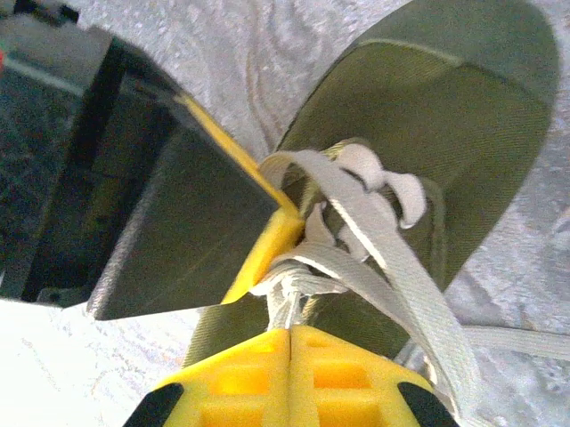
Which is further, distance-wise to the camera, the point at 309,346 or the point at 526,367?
the point at 526,367

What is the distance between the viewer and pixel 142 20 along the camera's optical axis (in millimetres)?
207

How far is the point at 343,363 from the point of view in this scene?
0.07 meters

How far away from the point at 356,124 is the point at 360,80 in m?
0.02

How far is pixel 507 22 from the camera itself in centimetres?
15.5

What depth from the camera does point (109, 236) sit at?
85 millimetres

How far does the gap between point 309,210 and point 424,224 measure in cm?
5.1

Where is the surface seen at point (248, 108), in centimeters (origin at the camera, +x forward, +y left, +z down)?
(19.6, 2.2, -5.9)

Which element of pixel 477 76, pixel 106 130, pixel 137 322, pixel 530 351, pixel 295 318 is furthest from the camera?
pixel 137 322

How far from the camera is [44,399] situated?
0.21 meters

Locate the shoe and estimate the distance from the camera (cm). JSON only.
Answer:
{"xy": [463, 115], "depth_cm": 14.7}

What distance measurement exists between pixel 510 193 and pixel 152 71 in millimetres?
146

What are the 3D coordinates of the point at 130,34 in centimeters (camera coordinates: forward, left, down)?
(20.8, 9.4, -10.9)

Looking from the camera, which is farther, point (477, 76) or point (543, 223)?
point (543, 223)

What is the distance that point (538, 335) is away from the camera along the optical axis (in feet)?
0.56

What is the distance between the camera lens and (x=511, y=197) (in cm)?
14.8

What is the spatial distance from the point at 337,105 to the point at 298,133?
22 mm

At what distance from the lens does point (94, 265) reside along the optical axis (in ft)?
0.29
